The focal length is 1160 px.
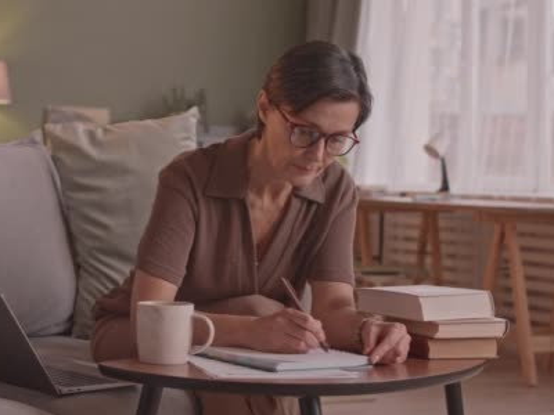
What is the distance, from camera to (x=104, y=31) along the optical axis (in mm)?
7588

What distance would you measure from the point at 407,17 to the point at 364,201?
1566 millimetres

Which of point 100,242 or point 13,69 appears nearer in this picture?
point 100,242

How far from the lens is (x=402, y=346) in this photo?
1.78 metres

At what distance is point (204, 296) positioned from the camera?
214cm

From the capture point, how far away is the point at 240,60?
26.1ft

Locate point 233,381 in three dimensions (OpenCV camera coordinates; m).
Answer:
(-0.06, 0.23, 1.51)

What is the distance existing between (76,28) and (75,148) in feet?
16.2

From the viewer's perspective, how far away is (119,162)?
272 cm

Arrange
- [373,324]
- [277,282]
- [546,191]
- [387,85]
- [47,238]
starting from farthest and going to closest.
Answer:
[387,85] → [546,191] → [47,238] → [277,282] → [373,324]

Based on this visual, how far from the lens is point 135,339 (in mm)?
2039

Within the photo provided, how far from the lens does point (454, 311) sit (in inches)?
72.0

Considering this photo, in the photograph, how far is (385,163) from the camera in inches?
266

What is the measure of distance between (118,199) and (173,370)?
45.5 inches

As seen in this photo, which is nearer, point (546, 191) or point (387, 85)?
point (546, 191)

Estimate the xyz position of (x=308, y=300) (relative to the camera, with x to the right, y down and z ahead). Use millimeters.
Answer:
(76, 229, 2856)

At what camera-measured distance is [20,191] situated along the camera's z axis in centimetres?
258

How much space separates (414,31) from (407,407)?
295 centimetres

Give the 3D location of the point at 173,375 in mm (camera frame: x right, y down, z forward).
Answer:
(-137, 223, 1538)

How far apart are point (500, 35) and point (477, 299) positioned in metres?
4.11

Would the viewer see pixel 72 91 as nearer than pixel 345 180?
No

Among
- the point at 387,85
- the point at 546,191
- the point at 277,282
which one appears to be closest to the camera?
the point at 277,282

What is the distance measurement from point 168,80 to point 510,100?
9.15 feet
